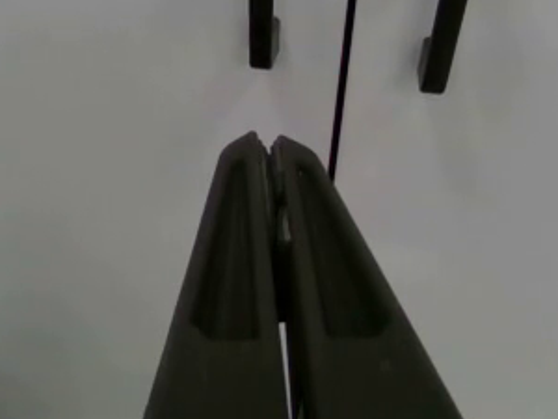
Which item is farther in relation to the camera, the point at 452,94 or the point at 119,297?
the point at 119,297

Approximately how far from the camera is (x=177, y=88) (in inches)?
11.57

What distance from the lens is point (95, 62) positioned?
289 millimetres

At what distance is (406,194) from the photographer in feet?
1.04

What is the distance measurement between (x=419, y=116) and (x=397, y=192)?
0.05 meters

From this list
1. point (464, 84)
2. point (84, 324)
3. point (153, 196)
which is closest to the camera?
point (464, 84)

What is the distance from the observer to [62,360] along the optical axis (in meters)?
0.51

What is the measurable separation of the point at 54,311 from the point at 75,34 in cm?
25.3

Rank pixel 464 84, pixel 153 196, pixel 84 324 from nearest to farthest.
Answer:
pixel 464 84
pixel 153 196
pixel 84 324

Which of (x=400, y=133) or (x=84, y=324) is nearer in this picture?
(x=400, y=133)

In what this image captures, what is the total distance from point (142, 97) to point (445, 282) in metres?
0.20

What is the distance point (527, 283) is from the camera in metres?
0.35

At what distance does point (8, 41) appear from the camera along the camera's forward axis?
0.947ft

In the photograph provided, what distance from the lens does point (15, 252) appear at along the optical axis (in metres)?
0.41

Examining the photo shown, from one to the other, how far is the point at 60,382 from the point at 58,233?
21.2cm

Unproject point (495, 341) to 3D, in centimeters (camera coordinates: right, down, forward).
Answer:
(13.1, 8.0, 38.8)

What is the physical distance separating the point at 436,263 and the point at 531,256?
0.05m

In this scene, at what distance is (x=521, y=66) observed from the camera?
257 mm

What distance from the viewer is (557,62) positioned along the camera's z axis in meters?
0.25

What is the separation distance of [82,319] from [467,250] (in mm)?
286

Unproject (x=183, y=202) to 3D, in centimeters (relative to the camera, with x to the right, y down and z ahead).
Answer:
(-5.6, -0.4, 35.1)

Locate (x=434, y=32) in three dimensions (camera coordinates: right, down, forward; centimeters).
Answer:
(5.8, -6.6, 22.8)
